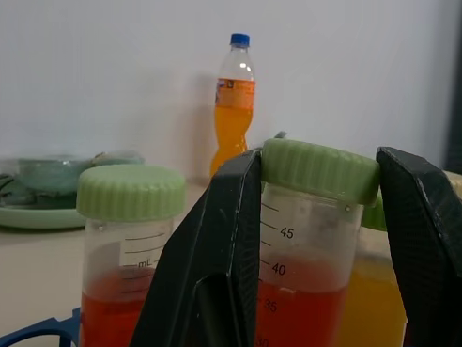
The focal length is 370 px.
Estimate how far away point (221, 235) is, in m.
0.065
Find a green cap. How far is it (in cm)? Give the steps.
Location: (125, 193)
Edge pixels: (78, 193), (184, 193)
Size in pixels = 184 - 78 = 106 px
Physical size: about 3.2 cm
Depth = focal length * physical size / size in pixels = 370 * 3.2 / 106 = 11.2 cm
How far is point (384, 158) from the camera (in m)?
0.102
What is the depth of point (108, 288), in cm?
11.5
